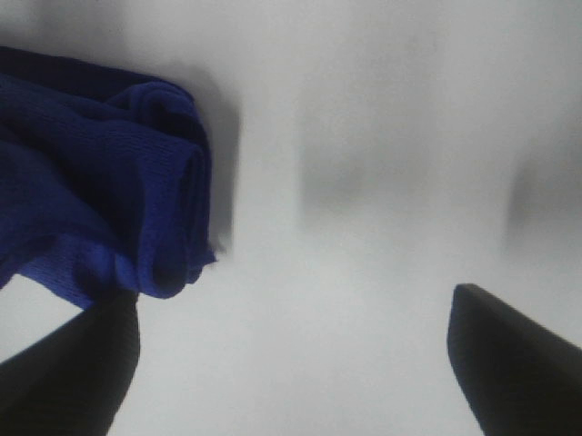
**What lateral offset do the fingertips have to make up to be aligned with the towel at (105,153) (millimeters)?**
It comes to 65 millimeters to the left.

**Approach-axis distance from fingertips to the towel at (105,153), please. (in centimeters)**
6.0 centimeters forward.

